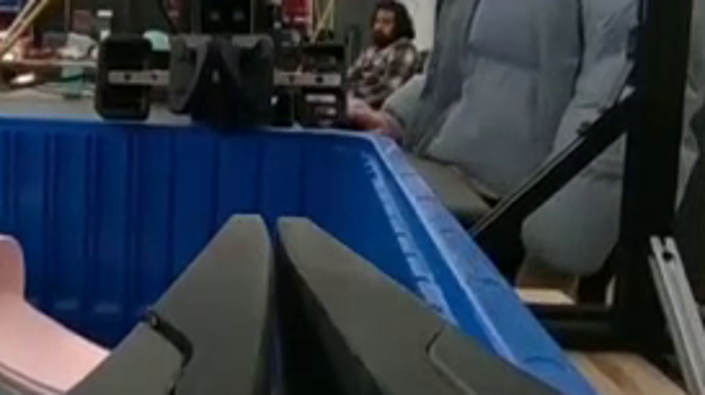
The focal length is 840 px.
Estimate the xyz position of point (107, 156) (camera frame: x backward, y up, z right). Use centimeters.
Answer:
(-58.8, 2.9, -17.8)

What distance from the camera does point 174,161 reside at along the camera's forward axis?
1.922ft

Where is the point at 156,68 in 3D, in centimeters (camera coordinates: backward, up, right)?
(-59.5, 9.4, -14.4)

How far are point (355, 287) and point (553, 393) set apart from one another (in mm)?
23

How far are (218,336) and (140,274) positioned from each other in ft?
1.812

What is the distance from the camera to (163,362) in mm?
67

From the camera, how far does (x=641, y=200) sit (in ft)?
2.666

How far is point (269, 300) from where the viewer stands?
84mm

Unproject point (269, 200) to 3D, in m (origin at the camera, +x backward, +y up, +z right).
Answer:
(-0.589, -0.002, -0.059)

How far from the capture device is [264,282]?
8.5 cm

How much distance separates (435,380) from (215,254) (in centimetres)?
3.2

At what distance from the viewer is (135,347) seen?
6.9cm

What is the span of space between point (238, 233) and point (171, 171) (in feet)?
1.650

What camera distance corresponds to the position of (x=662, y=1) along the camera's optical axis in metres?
0.760

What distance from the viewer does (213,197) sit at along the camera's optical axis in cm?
59.0

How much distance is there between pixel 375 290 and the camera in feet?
0.279
